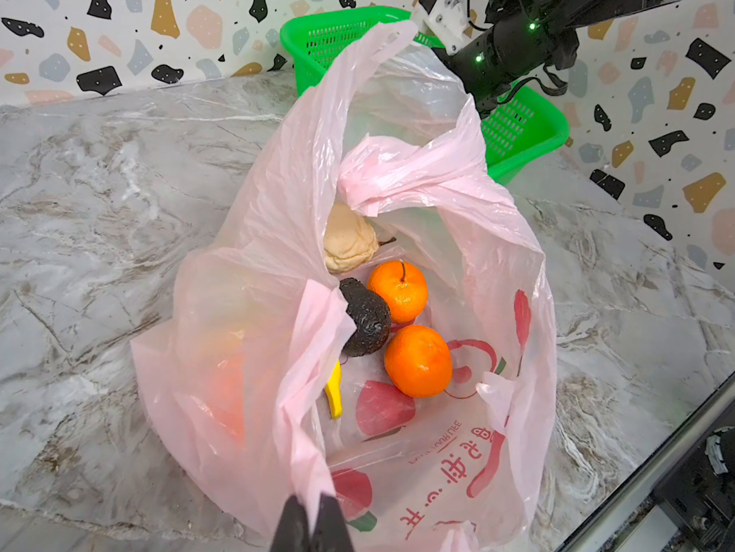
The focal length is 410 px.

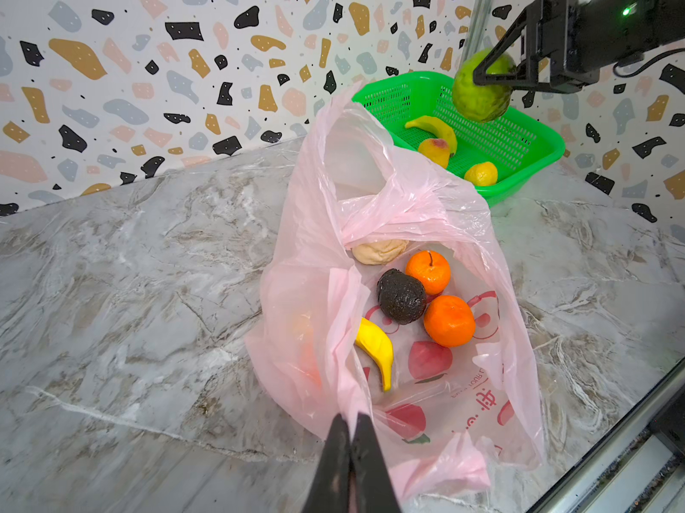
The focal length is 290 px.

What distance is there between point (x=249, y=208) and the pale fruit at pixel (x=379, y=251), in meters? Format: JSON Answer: {"estimate_m": 0.27}
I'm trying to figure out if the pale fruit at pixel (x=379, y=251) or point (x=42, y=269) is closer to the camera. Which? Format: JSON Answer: {"estimate": "pale fruit at pixel (x=379, y=251)"}
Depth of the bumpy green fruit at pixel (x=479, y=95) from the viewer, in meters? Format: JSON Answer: {"estimate_m": 0.36}
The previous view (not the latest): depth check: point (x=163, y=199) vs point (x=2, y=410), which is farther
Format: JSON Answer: {"estimate": "point (x=163, y=199)"}
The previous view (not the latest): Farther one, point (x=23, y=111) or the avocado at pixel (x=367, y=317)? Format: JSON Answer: {"estimate": "point (x=23, y=111)"}
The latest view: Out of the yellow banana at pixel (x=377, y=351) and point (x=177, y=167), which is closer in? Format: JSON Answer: {"estimate": "yellow banana at pixel (x=377, y=351)"}
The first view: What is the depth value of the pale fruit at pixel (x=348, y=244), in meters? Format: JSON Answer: {"estimate_m": 0.41}
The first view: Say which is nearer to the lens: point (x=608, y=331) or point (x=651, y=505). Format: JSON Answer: {"estimate": "point (x=651, y=505)"}
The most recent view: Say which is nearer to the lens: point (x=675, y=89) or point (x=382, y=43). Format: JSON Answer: {"estimate": "point (x=675, y=89)"}
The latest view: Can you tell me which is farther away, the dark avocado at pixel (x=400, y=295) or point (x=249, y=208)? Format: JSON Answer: {"estimate": "point (x=249, y=208)"}
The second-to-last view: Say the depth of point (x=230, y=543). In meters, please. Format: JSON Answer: {"estimate_m": 0.28}
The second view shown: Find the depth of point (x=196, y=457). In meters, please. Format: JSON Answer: {"estimate_m": 0.30}
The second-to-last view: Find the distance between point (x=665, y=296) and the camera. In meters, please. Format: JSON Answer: {"estimate_m": 0.57}
